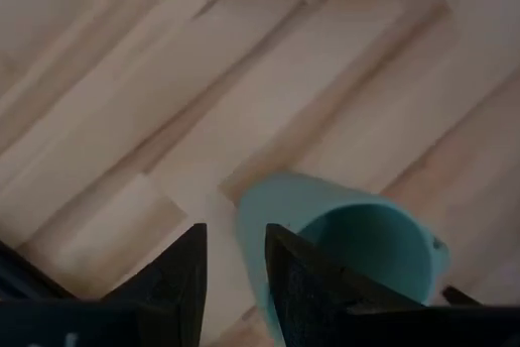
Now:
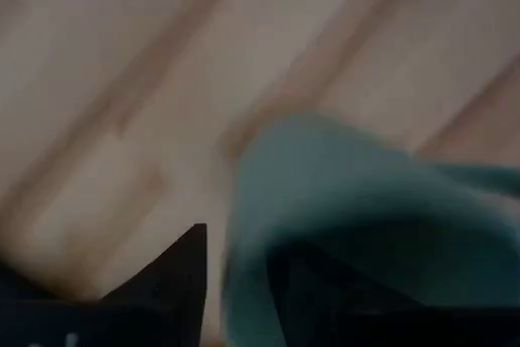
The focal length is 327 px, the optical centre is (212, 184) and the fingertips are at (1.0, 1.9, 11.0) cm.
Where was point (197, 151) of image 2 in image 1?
[206, 194]
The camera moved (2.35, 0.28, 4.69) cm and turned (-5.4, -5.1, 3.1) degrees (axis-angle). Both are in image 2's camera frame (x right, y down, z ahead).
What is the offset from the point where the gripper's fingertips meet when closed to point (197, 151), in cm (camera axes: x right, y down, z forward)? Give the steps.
Same point in image 1: (206, 194)
Lens distortion: small
Without the rotation = (206, 194) rotated by (5.4, 5.1, -3.1) degrees = (235, 163)
Disparity in x = 235 − 197 = 38 px
Pixels from centre = 235 − 212 = 23 px
Depth = (focal length × move right − pixels from centre × move ahead) ÷ disparity = (327 × 2.35 − 23 × 4.69) ÷ 38 = (768.45 − 107.87) ÷ 38 = 660.58 ÷ 38 = 17.4 cm
Right of the camera = (x − centre x) × depth ÷ focal length = (197 − 212) × 17.4 ÷ 327 = -0.8 cm
Down from the camera = (y − centre y) × depth ÷ focal length = (151 − 184) × 17.4 ÷ 327 = -1.8 cm
From the fingertips = (right, down, depth) − fingertips = (-0.8, -1.8, 17.4) − (1.0, 1.9, 11.0) = (-1.8, -3.7, 6.4) cm
Would closing now pinch that exact spot? no
